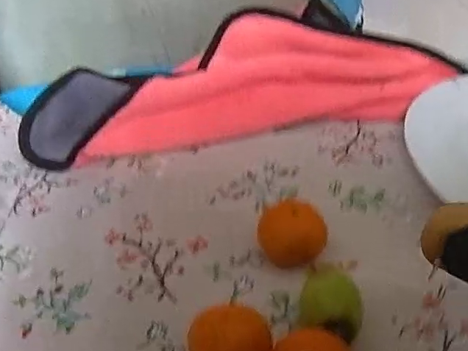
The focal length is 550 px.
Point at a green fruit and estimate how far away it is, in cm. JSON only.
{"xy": [331, 304], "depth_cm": 21.8}
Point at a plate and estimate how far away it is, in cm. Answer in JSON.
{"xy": [465, 124], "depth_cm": 34.8}
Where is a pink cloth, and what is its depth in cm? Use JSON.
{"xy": [260, 94], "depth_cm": 34.1}
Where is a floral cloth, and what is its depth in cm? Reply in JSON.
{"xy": [9, 271], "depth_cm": 25.4}
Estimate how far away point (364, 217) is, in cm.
29.2
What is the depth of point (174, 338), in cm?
22.9
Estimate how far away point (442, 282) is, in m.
0.26
